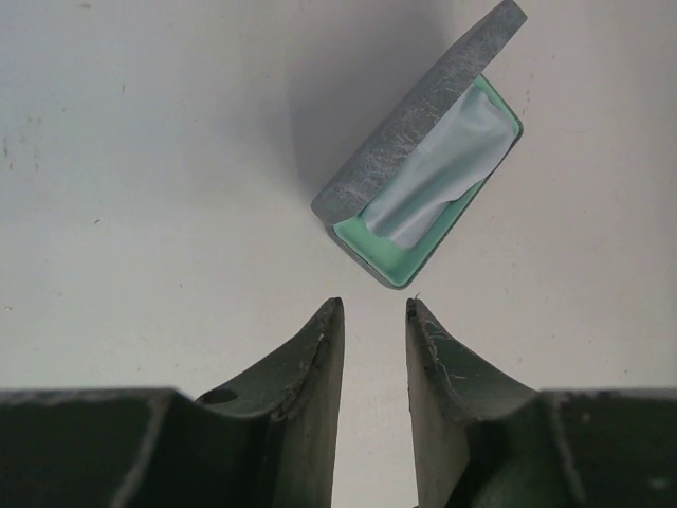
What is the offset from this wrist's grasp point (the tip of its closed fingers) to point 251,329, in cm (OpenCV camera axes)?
(-6.5, 2.8, 13.7)

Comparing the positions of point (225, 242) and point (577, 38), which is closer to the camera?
point (225, 242)

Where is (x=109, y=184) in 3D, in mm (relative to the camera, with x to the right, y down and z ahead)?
(-126, -38, 264)

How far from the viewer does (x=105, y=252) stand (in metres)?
0.263

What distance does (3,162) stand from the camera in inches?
9.82

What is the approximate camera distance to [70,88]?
0.258 m

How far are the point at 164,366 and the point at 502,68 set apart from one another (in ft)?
1.049

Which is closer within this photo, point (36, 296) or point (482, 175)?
point (36, 296)

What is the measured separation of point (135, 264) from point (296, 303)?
3.76 inches

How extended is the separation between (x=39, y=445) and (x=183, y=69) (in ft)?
0.920

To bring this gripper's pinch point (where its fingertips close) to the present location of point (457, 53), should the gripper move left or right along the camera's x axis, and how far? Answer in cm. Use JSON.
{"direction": "right", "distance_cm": 5.4}

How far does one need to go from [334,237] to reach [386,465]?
161 mm

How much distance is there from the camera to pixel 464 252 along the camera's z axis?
1.091ft

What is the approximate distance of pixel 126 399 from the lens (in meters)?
0.035

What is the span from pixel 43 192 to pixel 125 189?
1.52 inches

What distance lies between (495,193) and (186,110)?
0.733 ft

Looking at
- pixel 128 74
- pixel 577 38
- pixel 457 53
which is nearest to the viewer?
pixel 457 53

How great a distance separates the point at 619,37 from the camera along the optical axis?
1.258 feet

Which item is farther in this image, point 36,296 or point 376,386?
point 376,386

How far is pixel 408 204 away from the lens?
1.046ft

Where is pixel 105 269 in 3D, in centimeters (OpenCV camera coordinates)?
(-12.8, 0.9, 26.3)

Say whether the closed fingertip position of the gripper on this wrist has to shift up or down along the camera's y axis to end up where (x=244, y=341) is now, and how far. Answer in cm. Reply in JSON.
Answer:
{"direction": "down", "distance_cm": 3.5}

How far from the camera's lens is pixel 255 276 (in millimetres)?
287

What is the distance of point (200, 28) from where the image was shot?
0.915 ft

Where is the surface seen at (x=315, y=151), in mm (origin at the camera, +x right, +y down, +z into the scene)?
(-14, -67, 299)

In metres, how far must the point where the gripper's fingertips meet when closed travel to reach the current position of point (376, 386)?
0.177

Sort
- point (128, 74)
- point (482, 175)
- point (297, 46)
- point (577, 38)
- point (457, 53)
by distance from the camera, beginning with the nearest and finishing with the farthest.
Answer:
point (457, 53), point (128, 74), point (297, 46), point (482, 175), point (577, 38)
